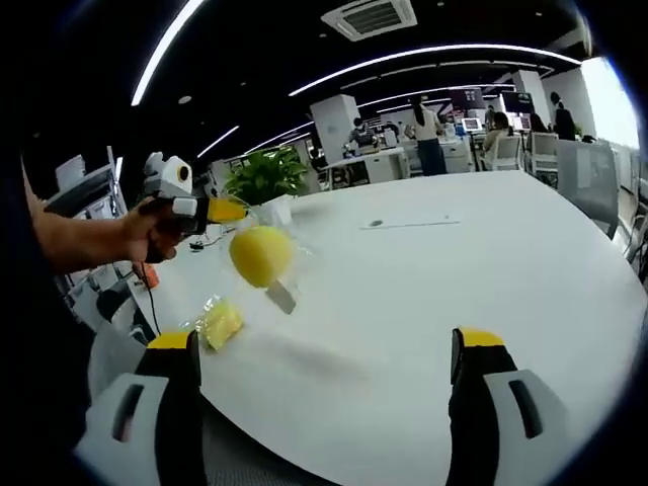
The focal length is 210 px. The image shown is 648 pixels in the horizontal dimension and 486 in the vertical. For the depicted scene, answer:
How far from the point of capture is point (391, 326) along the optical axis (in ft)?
0.91

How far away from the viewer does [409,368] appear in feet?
0.68

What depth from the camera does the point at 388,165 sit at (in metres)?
2.96

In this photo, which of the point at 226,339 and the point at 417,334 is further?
the point at 226,339

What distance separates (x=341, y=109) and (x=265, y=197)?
5.25m

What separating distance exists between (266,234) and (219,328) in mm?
226

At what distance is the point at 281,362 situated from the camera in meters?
0.27

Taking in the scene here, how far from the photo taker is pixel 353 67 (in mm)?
2956

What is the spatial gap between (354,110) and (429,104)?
2.79 meters

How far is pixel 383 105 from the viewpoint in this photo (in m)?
5.65

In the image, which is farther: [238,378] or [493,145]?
[493,145]

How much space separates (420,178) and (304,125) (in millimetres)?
5566

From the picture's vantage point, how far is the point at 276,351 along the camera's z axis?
294mm

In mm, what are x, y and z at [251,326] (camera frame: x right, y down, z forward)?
(-140, 166, 364)

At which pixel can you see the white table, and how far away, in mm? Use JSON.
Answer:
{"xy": [486, 263], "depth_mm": 311}

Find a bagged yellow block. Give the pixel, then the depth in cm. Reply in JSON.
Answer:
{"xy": [220, 324], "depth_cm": 33.1}

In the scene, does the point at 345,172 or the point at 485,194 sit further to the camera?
the point at 345,172

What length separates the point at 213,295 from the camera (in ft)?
1.71

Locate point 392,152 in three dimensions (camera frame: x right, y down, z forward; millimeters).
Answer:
(987, -1281, 2869)
